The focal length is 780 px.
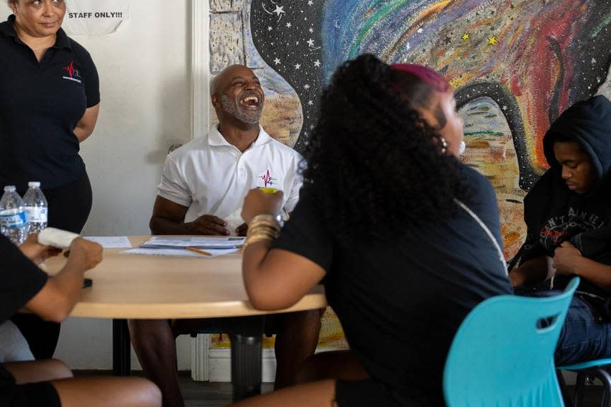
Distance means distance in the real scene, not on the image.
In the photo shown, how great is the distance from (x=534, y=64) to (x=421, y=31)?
57cm

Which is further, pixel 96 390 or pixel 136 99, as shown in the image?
pixel 136 99

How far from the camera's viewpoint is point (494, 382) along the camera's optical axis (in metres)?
1.50

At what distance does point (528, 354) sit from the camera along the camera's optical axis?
4.97 feet

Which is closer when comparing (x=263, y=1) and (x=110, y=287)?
(x=110, y=287)

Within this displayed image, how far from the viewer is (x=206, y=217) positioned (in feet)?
9.51

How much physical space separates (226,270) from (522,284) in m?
1.29

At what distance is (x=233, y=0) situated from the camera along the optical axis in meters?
3.73

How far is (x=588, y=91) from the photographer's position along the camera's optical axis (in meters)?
3.82

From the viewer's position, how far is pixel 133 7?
3.74 m

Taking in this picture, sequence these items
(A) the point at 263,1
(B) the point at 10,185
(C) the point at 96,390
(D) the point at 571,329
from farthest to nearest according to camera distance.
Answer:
(A) the point at 263,1 > (B) the point at 10,185 > (D) the point at 571,329 > (C) the point at 96,390

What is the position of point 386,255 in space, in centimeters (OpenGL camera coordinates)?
(17, -11, -161)

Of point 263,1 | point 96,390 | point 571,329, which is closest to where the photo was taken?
point 96,390

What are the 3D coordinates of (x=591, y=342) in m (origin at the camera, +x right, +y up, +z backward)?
(0.87, -0.42, -2.41)

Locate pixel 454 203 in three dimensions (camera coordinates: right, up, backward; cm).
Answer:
(31, 0, -165)

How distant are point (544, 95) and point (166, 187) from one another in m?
1.88

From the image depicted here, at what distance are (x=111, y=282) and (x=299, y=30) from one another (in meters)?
2.17

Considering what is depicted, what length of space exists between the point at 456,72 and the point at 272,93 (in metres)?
0.90

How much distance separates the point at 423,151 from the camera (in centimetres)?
156

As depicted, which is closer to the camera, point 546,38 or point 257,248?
point 257,248

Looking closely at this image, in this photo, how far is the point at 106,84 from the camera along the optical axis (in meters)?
3.80

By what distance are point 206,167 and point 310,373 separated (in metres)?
1.45

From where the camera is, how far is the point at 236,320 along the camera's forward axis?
195 centimetres
